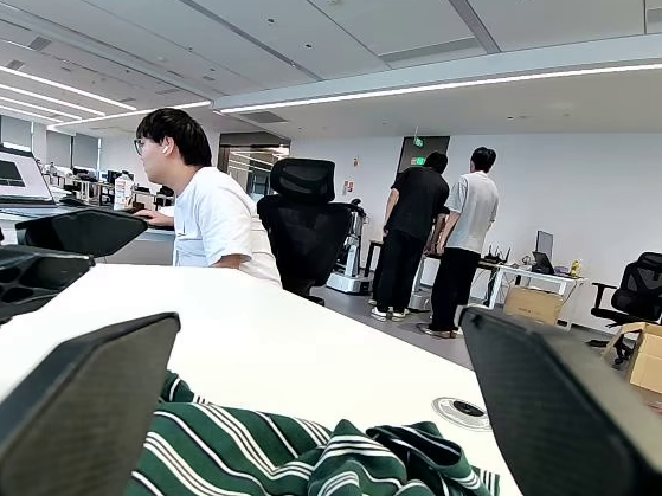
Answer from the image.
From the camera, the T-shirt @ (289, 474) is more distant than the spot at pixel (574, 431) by 15.2 cm.
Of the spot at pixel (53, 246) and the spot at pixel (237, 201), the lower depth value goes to the spot at pixel (53, 246).
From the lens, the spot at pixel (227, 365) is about 38.4 cm away.
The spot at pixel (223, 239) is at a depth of 104.1 cm.
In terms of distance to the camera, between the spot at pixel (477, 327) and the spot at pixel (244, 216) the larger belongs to the spot at pixel (244, 216).
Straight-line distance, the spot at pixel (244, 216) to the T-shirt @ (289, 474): 94.1 cm.
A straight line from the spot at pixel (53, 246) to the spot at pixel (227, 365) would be 20.7 cm long.
